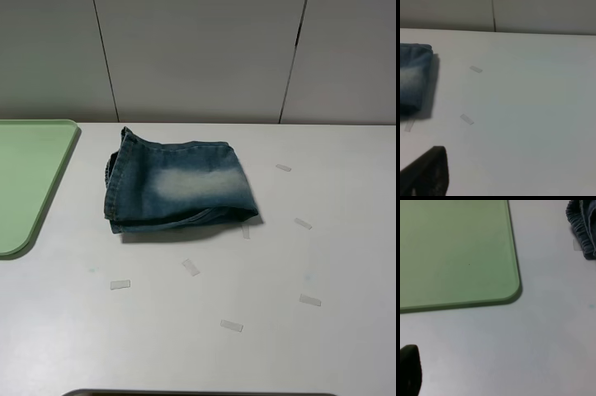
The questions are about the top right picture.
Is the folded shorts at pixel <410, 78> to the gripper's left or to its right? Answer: left
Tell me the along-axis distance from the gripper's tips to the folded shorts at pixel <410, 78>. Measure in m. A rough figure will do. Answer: 0.32
